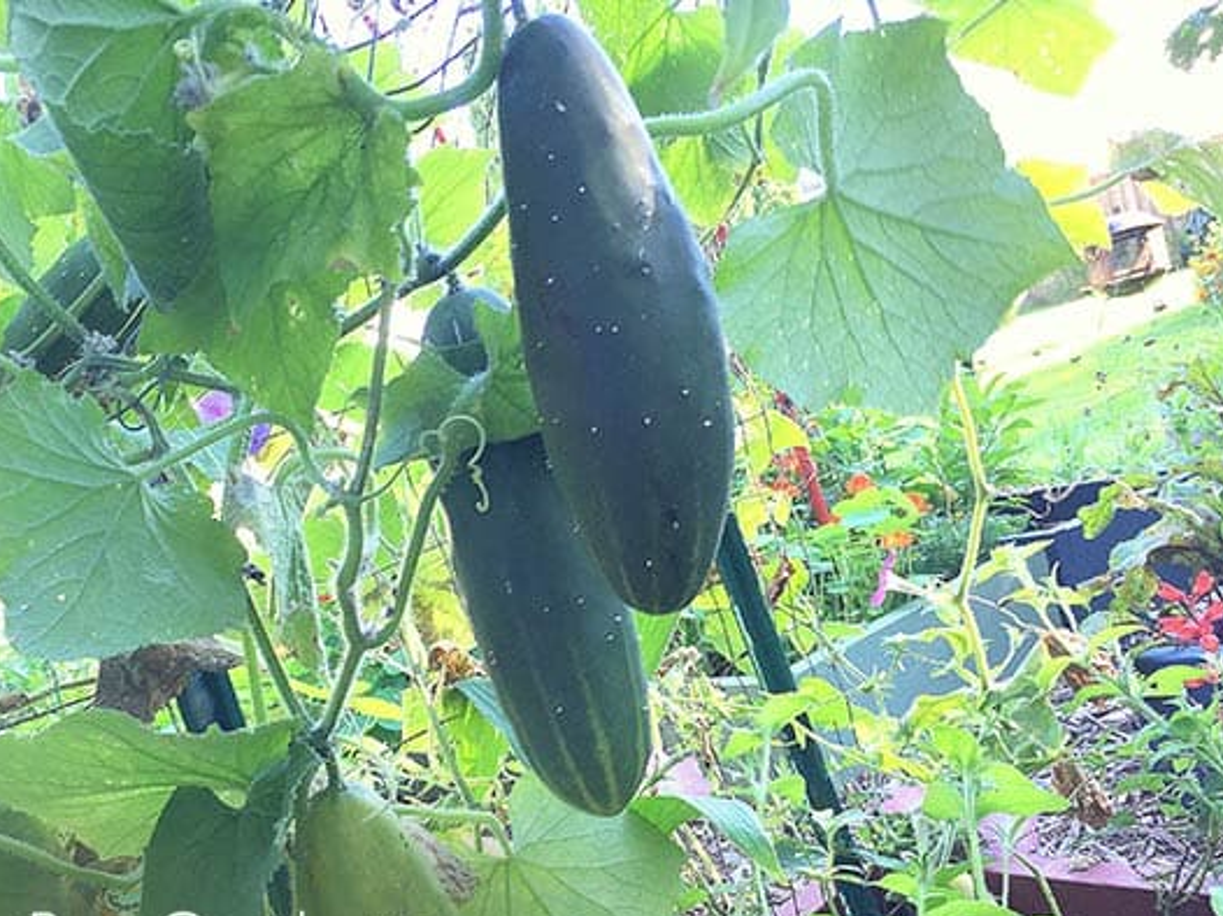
Input: The cucumber at (614, 317) — how long is it?
Output: 17.9cm
Input: Quick one: the cucumber at (614, 317) or the large green leaf at (884, 231), which is farther out from the camera?
Output: the large green leaf
Input: How wide does the large green leaf at (884, 231) measure?
Output: 14.2cm
Input: Edge to edge, how wide is the cucumber at (614, 317)?
Output: 5.7cm
